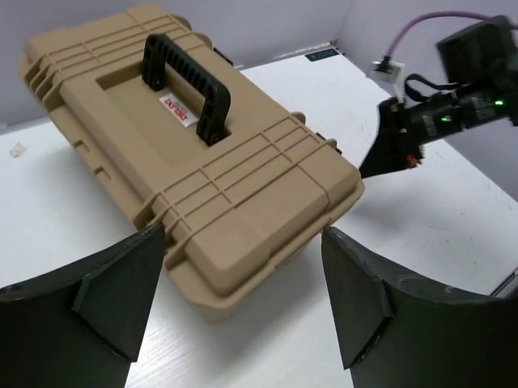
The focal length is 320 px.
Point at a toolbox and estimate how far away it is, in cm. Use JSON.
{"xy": [195, 153], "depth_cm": 36.4}
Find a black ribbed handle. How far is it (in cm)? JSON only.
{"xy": [160, 50], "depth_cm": 37.6}
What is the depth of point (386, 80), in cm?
43.6
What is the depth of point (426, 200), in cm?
64.3
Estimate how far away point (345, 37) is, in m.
0.945
